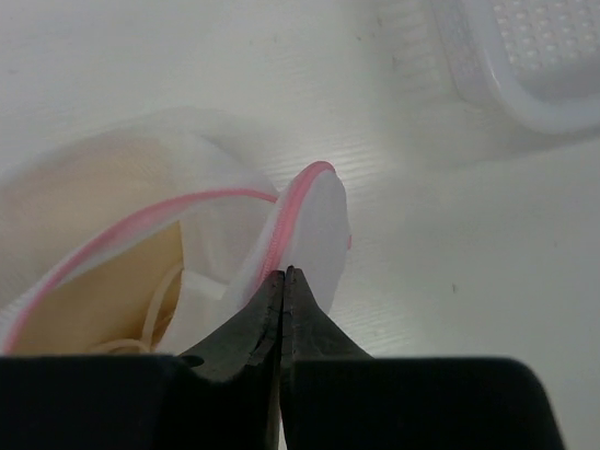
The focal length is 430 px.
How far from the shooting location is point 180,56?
0.944 feet

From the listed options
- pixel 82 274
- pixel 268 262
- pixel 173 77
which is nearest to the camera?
pixel 268 262

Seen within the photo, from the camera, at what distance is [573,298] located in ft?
1.047

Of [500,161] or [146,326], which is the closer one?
[146,326]

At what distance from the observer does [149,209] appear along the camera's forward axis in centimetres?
27.4

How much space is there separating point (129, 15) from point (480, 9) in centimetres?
21.7

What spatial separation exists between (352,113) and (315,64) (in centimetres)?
4.2

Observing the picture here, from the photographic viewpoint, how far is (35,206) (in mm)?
271

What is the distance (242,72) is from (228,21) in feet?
0.119

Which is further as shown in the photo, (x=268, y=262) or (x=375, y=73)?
(x=375, y=73)

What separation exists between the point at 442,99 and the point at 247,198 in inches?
6.13

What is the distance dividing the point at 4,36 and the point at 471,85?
31.5 centimetres

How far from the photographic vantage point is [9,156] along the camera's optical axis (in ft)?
0.908

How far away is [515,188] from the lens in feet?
1.027

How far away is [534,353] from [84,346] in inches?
12.25

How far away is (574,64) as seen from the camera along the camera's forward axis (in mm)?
316

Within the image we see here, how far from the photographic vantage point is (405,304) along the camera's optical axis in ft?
1.001

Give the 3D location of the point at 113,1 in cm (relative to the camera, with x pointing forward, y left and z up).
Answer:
(28.3, 12.3, 14.7)

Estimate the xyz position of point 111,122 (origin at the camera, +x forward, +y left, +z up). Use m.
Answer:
(0.283, 0.124, 0.068)

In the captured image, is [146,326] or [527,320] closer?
[146,326]

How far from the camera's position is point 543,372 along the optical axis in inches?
12.49

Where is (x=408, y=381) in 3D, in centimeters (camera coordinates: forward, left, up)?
(3.3, -0.8, -1.2)

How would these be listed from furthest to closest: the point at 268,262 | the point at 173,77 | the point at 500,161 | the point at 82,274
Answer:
the point at 500,161
the point at 173,77
the point at 82,274
the point at 268,262
